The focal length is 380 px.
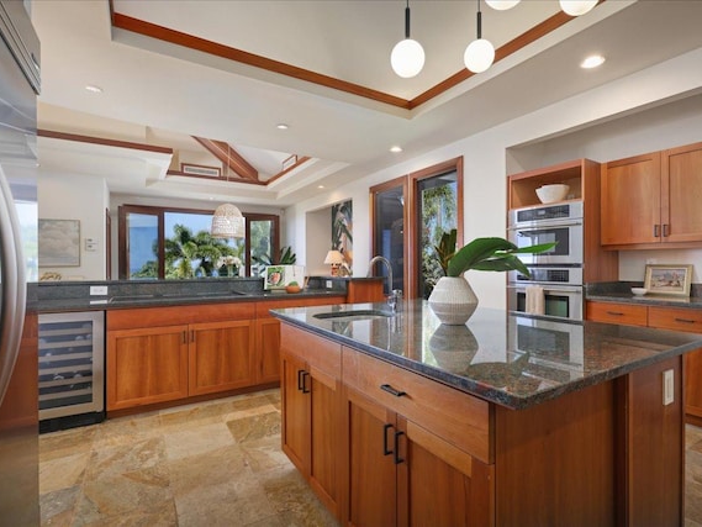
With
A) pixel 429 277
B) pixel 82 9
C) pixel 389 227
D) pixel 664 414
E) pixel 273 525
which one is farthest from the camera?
pixel 389 227

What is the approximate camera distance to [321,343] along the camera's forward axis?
1.74 meters

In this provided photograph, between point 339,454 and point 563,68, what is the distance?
9.22 ft

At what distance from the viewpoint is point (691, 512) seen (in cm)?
174

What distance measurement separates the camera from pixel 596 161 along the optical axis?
3.48 m

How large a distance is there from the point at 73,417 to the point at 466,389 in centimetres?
310

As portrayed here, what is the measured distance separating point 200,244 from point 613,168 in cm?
744

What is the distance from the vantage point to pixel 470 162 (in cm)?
401

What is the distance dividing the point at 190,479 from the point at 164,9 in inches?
109

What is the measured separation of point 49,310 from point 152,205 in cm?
580

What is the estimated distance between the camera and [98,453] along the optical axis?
245 centimetres

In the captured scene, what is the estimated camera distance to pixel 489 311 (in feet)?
7.16

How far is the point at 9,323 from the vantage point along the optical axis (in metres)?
0.96

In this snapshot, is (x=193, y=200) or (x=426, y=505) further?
(x=193, y=200)

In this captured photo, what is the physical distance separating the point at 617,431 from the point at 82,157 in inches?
240

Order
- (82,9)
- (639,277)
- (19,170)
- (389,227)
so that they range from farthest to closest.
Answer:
(389,227)
(639,277)
(82,9)
(19,170)

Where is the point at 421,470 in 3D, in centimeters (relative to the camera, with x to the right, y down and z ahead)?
(21, 62, 114)

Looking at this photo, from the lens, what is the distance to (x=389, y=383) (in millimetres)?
1266

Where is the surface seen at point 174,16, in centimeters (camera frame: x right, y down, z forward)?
(-111, -156, 247)

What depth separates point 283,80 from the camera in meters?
2.97

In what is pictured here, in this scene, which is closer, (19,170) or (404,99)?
(19,170)

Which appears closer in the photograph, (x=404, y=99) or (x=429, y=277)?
(x=404, y=99)

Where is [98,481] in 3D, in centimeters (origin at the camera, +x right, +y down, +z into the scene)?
(-136, 118, 213)
